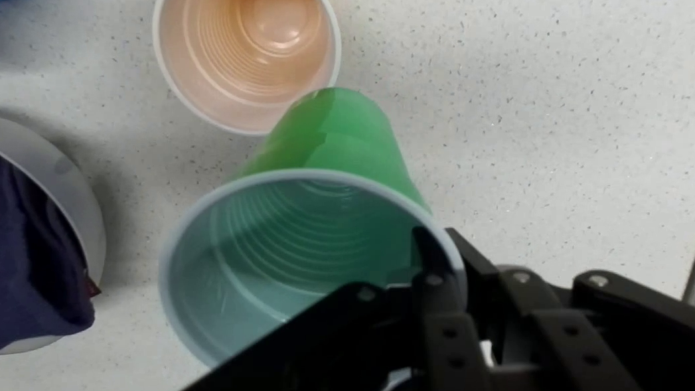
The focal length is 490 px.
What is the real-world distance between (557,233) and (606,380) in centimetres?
36.8

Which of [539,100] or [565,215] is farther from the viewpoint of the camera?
[565,215]

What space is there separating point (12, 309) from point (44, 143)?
0.390 ft

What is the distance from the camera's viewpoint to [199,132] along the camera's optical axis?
1.280 feet

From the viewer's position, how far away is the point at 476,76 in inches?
14.31

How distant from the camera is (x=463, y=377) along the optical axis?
0.084 metres

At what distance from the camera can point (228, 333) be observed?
16.8 cm

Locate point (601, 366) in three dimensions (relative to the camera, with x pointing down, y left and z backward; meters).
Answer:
(0.030, -0.045, -0.085)

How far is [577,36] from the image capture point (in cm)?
34.9

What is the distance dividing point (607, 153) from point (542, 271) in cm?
11.8

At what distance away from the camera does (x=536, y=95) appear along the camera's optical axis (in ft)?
1.211

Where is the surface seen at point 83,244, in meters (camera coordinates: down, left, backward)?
(0.034, 0.181, -0.335)

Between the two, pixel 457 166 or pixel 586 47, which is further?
pixel 457 166

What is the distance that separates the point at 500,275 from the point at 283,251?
108 millimetres

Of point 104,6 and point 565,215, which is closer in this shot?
point 104,6

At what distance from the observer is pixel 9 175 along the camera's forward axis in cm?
35.9

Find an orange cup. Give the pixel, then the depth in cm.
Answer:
(249,47), 33.4 cm

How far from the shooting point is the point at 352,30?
351mm
